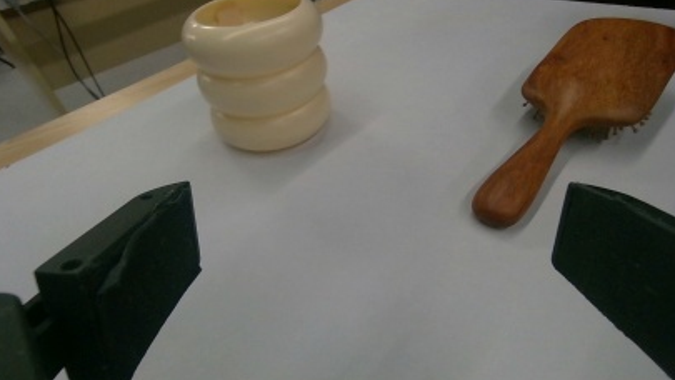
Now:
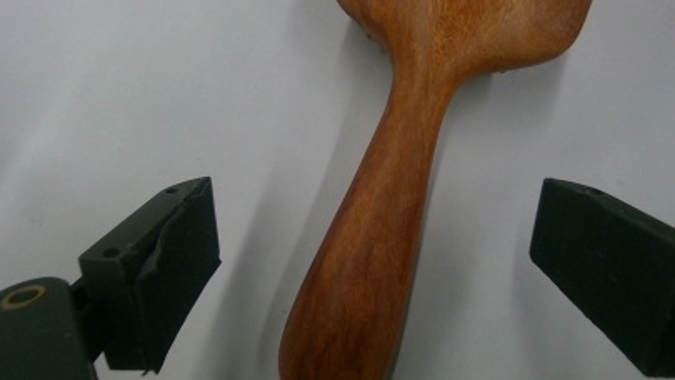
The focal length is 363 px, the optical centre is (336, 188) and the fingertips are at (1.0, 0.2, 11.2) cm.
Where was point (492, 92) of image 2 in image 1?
[600, 149]
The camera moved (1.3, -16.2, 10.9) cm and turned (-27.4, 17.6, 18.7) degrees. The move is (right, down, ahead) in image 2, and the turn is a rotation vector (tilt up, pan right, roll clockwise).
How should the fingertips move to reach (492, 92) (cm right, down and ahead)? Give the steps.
Same point in image 1: (600, 149)
Lens distortion: small
Corrected for the turn = (600, 149) rotated by (27.4, -17.6, -18.7) degrees = (440, -104)
Shift in y = -104 - 92 = -196 px
Pixels from centre = -104 - 188 = -292 px
Depth = (focal length * move down - pixels from centre * move ahead) / shift = (363 * (-16.2) - (-292) * 10.9) / (-196) = (-5880.6 - (-3182.8)) / (-196) = -2697.8 / (-196) = 13.8 cm
Right of the camera = (x - centre x) * depth / focal length = (492 - 336) * 13.8 / 363 = 5.9 cm
Down from the camera = (y - centre y) * depth / focal length = (92 - 188) * 13.8 / 363 = -3.6 cm
Offset = (right, down, depth) - fingertips = (5.9, -3.6, 13.8) - (1.0, 0.2, 11.2) = (4.9, -3.8, 2.6) cm
Would closing now pinch that exact spot? no
